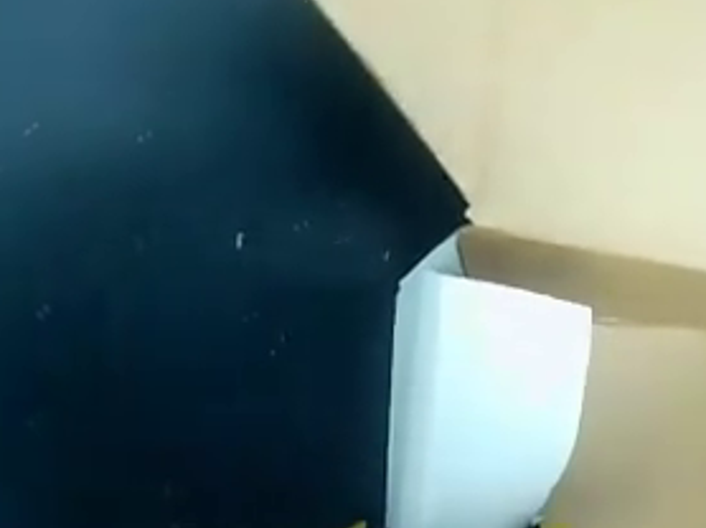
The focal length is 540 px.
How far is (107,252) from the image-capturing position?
0.378ft

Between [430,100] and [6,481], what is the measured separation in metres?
0.126

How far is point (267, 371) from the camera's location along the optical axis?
0.114 meters

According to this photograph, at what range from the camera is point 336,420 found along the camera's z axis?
0.374 ft

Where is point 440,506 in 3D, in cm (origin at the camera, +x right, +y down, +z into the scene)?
(1.6, 4.7, 9.5)

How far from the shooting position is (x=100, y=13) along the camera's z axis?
12.6 centimetres

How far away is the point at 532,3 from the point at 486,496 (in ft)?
0.307

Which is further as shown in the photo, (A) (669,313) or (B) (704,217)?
(A) (669,313)

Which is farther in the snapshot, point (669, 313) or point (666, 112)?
point (669, 313)

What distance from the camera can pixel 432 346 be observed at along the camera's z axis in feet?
0.318

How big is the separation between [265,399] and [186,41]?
0.300ft

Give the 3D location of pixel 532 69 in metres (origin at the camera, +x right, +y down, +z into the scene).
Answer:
(0.028, -0.033, 0.080)

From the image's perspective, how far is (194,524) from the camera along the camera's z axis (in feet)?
0.351

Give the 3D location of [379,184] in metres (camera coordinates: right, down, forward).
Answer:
(0.006, -0.019, 0.124)

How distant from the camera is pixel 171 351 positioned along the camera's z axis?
0.370 ft

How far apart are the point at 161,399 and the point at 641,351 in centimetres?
11.9

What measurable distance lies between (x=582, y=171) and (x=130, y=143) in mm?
100

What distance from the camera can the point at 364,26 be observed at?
3.06 inches

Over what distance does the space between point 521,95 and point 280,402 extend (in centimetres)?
7.9

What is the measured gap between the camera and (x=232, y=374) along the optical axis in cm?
11.3

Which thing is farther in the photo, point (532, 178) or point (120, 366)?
point (120, 366)
